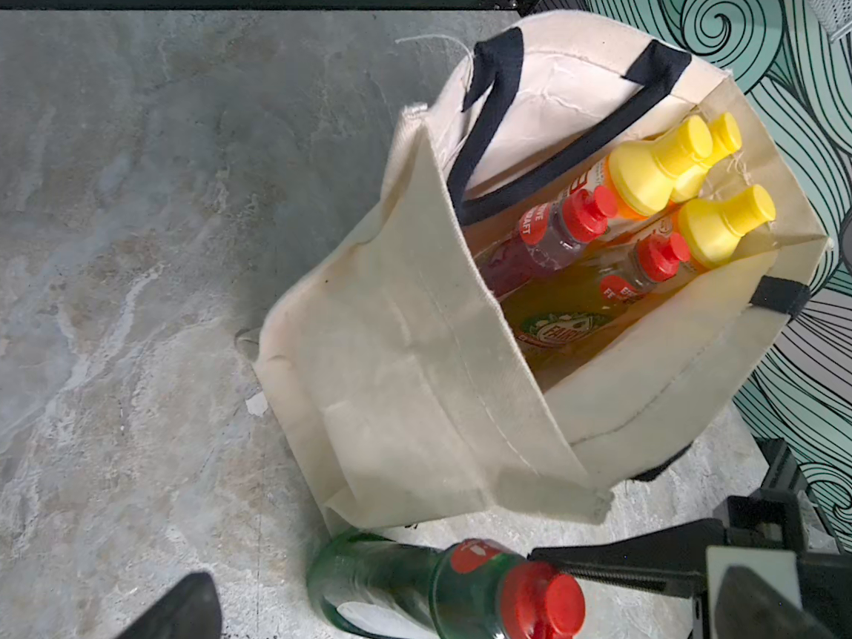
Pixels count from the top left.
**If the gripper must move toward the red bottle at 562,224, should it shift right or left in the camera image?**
right

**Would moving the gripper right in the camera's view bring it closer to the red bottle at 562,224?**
yes

